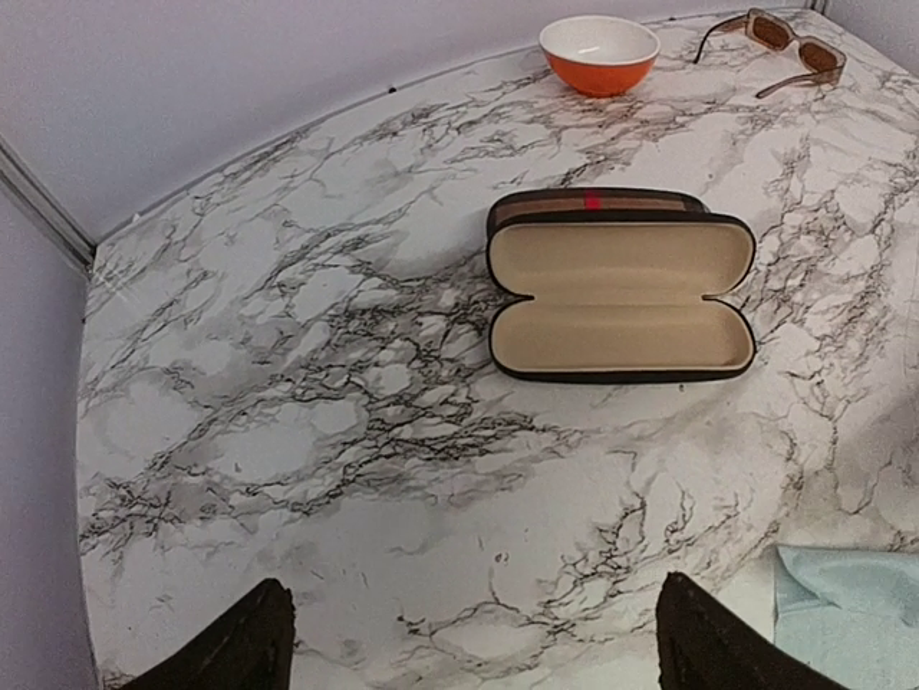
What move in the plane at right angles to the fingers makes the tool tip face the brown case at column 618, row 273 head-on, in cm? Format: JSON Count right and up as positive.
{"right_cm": 9.0, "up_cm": 1.3}
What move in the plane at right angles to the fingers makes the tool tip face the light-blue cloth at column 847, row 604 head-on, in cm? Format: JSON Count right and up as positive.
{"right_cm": 21.2, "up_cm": -11.9}
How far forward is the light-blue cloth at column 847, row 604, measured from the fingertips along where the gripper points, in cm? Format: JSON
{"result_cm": 5.3}
